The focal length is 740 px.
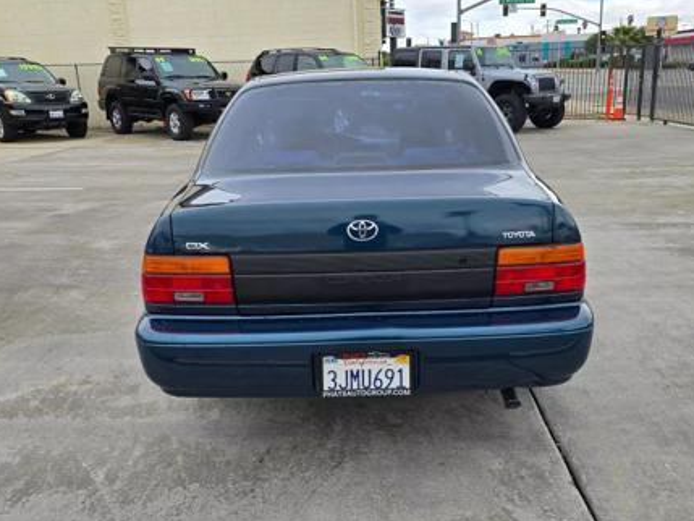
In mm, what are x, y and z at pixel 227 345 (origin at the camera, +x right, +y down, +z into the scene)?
(-452, 323, 2799)

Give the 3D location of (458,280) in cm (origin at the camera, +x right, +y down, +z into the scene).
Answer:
(42, 8, 276)

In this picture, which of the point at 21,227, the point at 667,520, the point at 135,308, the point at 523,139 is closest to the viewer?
the point at 667,520

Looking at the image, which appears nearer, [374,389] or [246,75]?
[374,389]

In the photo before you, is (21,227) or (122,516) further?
(21,227)

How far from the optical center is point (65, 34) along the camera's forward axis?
72.7 ft

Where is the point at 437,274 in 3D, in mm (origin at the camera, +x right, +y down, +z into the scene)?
(341, 52, 2750)

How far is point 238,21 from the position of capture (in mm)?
21518

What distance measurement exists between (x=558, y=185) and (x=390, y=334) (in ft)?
25.6

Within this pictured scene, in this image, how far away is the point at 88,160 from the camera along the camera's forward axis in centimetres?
1412

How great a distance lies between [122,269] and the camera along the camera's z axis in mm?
6350

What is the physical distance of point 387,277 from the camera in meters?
2.75

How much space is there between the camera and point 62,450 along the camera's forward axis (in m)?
3.40

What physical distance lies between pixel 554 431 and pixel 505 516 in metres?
0.75

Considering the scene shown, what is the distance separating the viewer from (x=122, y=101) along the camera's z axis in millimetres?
18742

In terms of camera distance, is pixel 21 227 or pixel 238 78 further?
pixel 238 78

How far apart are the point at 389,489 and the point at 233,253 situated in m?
1.15

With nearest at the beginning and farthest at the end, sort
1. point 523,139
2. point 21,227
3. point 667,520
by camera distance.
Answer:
point 667,520 → point 21,227 → point 523,139

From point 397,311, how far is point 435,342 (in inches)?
7.5

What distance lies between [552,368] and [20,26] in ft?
75.7

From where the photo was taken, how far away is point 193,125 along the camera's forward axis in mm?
17358

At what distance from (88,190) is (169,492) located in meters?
8.25

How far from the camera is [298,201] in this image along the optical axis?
2788 mm
